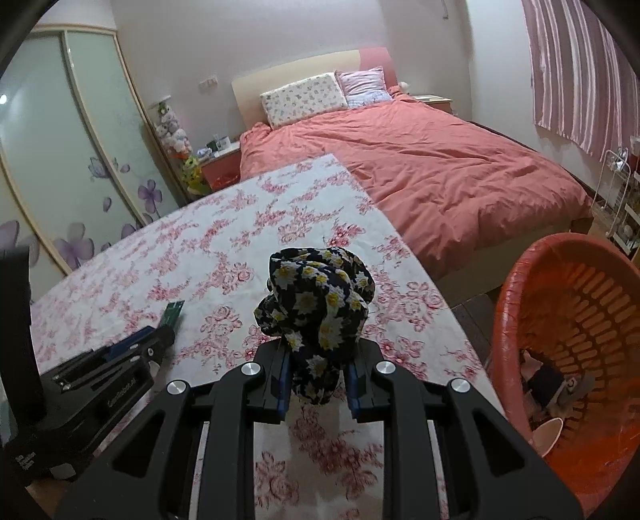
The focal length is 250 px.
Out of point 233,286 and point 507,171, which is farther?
point 507,171

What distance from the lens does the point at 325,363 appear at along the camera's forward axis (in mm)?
87

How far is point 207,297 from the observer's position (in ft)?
0.702

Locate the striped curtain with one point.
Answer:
[579,72]

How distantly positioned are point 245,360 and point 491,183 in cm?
83.7

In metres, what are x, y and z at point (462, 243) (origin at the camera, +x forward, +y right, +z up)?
(0.537, 0.350, 0.042)

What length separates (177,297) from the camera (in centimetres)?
22.5

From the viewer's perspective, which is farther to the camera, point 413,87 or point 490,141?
point 413,87

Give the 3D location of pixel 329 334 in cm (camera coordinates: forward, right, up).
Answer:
(8.5, 0.3, -2.6)

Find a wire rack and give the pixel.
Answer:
(616, 199)

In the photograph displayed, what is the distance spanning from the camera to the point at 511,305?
5.60 inches

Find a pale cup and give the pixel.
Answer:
(548, 436)

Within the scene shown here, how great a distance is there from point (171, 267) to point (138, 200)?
169.9cm

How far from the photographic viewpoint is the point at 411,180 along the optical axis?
75.7 centimetres

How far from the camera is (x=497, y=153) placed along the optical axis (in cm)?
80.1

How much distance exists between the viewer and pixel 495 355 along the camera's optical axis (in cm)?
12.8

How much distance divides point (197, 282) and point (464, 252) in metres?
0.577

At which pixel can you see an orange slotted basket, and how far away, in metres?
(516, 320), 0.133 metres

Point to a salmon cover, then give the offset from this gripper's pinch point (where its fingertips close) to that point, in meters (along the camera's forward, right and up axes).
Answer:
(440, 159), offset (0.710, 0.473, 0.434)

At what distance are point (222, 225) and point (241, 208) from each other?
1.49 inches

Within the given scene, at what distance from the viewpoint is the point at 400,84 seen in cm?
184.5

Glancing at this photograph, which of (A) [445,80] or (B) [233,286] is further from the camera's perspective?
(A) [445,80]
